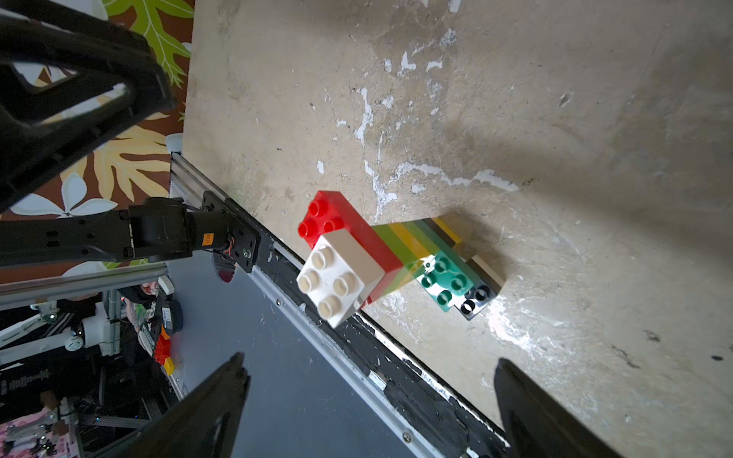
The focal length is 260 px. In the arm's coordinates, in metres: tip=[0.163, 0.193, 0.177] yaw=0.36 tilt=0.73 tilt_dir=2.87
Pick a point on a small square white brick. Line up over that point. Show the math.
Small square white brick: pixel (340, 278)
Going straight down, the gripper lands at: (458, 296)
Gap right in the image ≈ -0.024 m
Gap up in the image ≈ 0.028 m
Image right, in the arm's axes = (cos(yaw), sin(yaw)) = (cos(0.36), sin(0.36)) = (0.936, 0.352)
Image up, in the arm's axes = (-sin(yaw), cos(yaw)) = (-0.352, 0.936)
Move = gap right · image right + gap up · image up = -0.024 · (0.936, 0.352) + 0.028 · (-0.352, 0.936) = (-0.032, 0.018) m
Goal = tip + move = (0.163, 0.193) + (-0.032, 0.018) = (0.131, 0.211) m
Length of the move = √((-0.032)² + 0.018²) = 0.037 m
Lined up before moving (within 0.02 m)? 0.037 ≥ 0.02, so no
